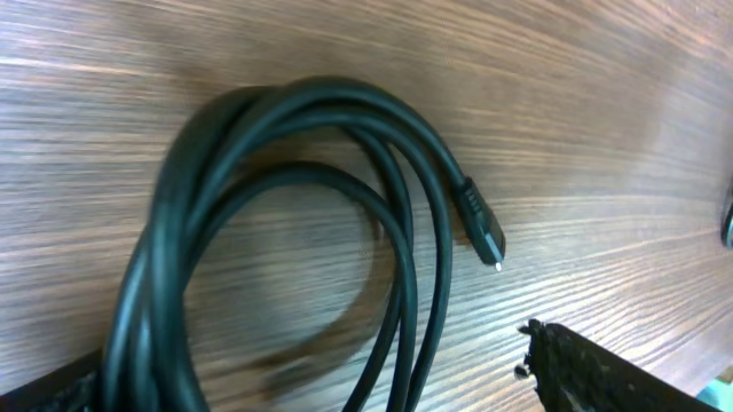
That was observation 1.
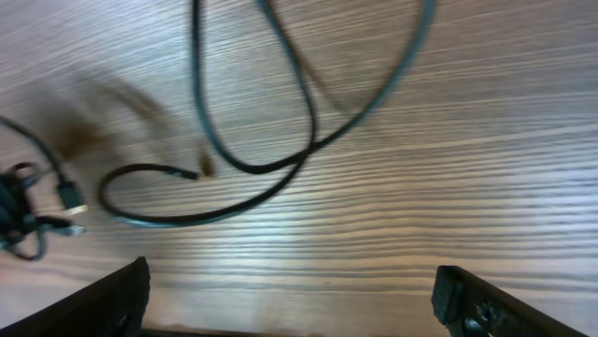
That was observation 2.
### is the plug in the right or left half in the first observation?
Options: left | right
right

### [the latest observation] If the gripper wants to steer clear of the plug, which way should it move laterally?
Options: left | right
right

